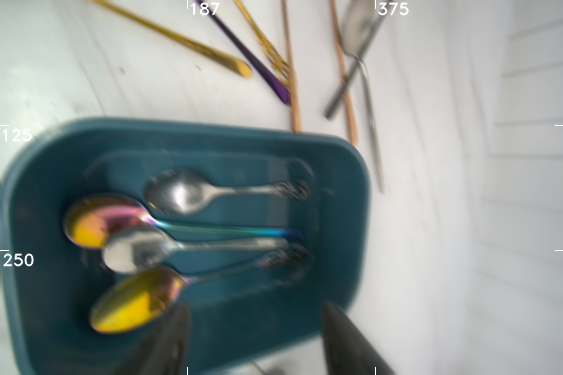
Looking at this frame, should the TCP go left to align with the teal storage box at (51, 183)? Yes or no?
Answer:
yes
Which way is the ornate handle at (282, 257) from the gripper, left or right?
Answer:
right
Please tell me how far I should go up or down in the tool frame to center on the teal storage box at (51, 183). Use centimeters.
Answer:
3.2 up
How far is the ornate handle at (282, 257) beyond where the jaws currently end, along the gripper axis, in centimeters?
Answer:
12.2
